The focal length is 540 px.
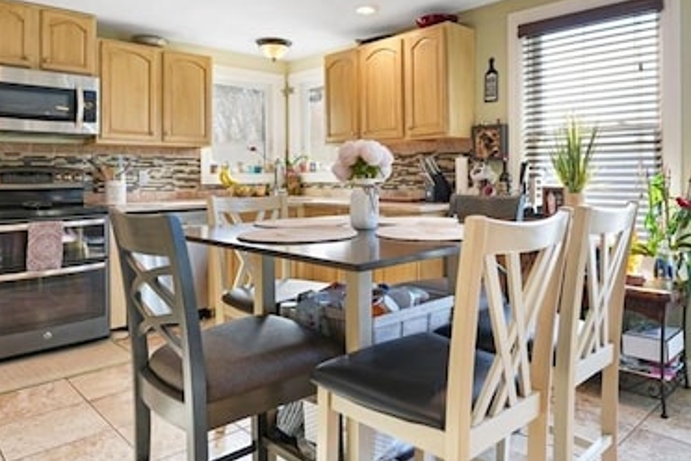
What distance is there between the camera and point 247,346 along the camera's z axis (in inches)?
63.6

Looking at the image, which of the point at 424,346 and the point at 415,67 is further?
the point at 415,67

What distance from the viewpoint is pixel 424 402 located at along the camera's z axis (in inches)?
49.2

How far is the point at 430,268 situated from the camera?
361 cm

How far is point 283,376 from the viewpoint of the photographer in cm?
152

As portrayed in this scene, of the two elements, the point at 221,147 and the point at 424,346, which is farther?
the point at 221,147

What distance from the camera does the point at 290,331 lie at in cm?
174

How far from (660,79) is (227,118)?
3.60 m

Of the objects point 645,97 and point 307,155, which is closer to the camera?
point 645,97

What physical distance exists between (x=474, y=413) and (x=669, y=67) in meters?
2.47

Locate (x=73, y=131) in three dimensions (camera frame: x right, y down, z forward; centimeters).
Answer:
(-187, -70, 378)

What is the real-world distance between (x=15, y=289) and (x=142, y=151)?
149 cm

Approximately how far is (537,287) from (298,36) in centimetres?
369

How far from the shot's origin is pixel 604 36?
9.95ft

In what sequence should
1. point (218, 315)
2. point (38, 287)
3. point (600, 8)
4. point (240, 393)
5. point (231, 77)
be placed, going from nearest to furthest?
point (240, 393), point (218, 315), point (600, 8), point (38, 287), point (231, 77)

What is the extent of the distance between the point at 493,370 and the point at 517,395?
195mm

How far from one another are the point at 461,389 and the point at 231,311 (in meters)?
1.36

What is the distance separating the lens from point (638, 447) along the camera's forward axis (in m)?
2.30

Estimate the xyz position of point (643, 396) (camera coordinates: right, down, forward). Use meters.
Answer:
(1.50, 0.82, 2.78)

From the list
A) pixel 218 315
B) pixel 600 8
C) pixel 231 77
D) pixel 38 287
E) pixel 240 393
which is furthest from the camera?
pixel 231 77

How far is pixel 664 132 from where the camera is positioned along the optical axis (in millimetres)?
2833

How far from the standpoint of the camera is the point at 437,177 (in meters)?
3.99

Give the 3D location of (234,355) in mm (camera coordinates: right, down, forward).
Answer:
(-298, 334, 1548)
